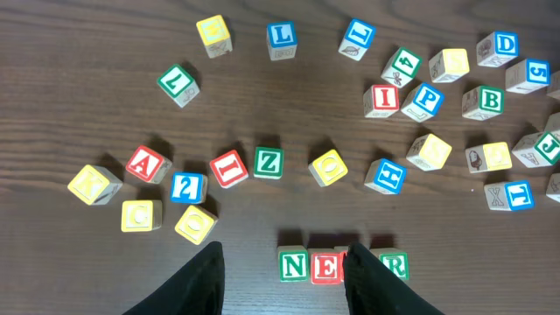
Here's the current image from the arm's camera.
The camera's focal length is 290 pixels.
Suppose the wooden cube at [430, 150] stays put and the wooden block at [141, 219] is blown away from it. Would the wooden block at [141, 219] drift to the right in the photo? no
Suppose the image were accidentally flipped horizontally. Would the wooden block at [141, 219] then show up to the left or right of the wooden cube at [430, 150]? right
